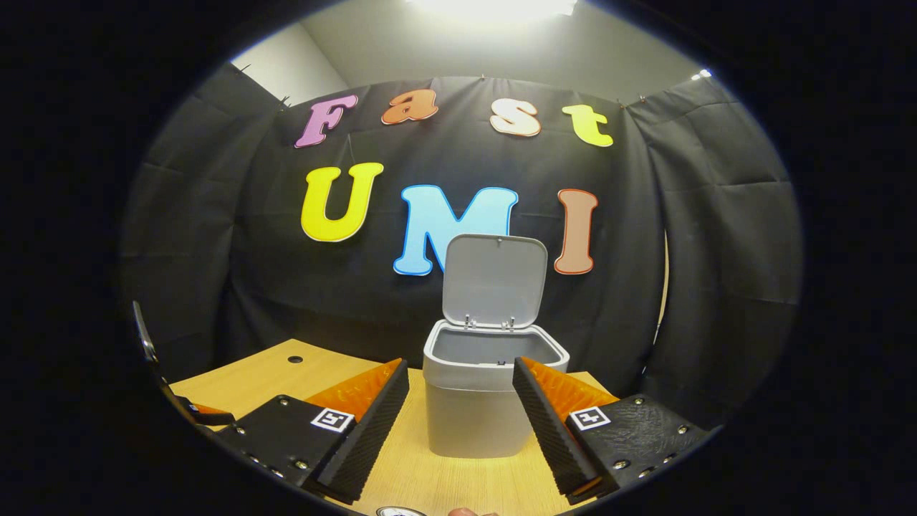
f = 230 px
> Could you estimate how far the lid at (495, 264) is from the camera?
410 mm
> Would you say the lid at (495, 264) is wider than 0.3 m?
nope
